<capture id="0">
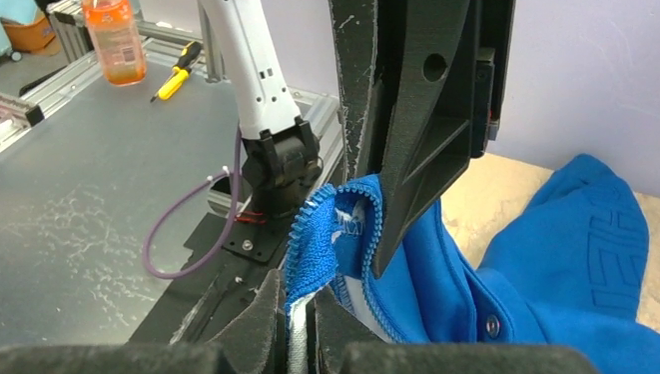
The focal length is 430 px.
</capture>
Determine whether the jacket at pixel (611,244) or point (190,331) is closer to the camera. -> point (190,331)
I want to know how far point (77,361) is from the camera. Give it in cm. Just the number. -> 3.7
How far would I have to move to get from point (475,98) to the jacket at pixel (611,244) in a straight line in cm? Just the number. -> 52.5
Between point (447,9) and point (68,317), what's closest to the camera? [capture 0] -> point (447,9)
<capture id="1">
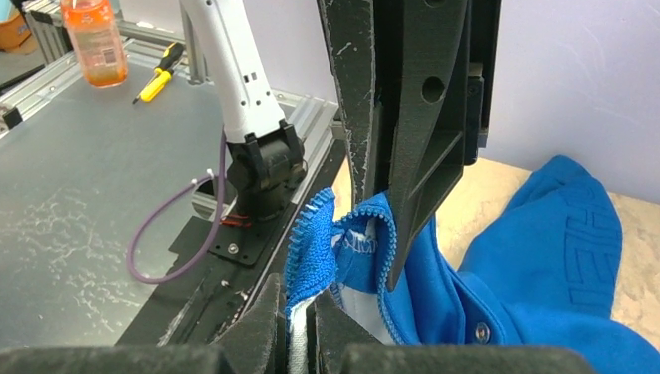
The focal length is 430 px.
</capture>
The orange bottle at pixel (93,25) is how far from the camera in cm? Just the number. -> 82.1
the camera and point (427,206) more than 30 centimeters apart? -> No
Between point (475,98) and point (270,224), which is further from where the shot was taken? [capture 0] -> point (270,224)
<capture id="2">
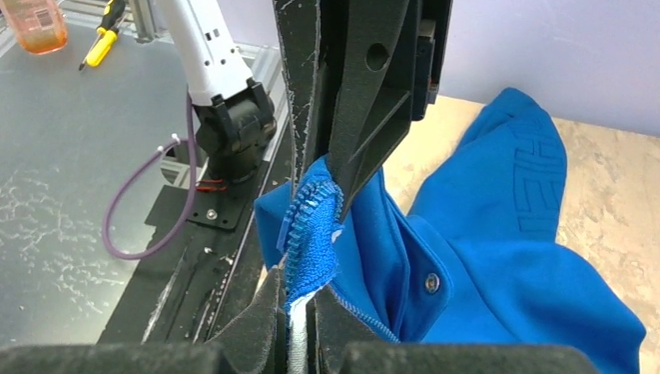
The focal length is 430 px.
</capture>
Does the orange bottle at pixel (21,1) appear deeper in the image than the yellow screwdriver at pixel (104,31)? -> No
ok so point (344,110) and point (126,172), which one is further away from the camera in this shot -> point (126,172)
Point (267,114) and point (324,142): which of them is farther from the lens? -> point (267,114)
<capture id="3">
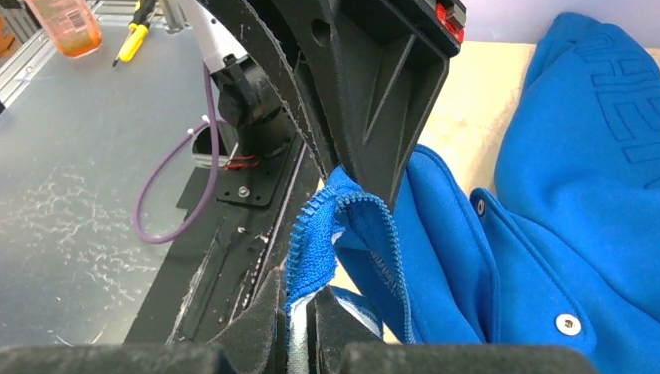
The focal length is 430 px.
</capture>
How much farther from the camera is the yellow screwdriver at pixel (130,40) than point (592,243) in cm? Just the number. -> 36.4
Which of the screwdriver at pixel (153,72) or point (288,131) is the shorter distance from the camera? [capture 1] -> point (288,131)
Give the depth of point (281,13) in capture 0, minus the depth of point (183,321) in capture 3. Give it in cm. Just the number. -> 32.1
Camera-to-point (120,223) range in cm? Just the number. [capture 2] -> 54.3
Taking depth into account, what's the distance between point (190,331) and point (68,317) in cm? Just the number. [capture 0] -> 16.6
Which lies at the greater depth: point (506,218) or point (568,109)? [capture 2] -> point (568,109)
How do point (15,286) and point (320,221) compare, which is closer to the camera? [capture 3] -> point (320,221)
